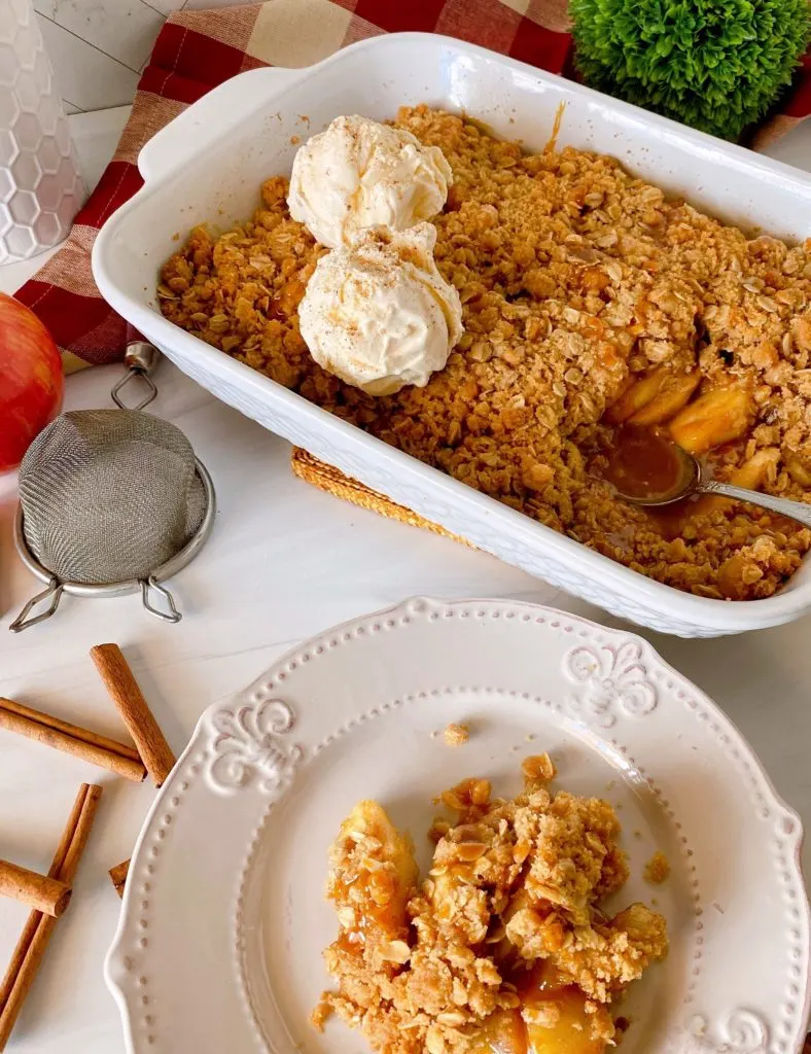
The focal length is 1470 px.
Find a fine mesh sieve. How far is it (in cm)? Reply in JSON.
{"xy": [111, 503], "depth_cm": 54.7}
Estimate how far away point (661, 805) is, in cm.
48.6
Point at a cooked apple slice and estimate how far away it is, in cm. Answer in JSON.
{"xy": [371, 871], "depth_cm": 46.4}
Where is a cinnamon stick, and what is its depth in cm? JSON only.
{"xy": [134, 710], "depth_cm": 52.3}
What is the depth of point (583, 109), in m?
0.60
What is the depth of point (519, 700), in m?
0.51
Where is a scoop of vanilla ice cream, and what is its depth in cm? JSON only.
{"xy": [380, 310], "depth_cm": 50.8}
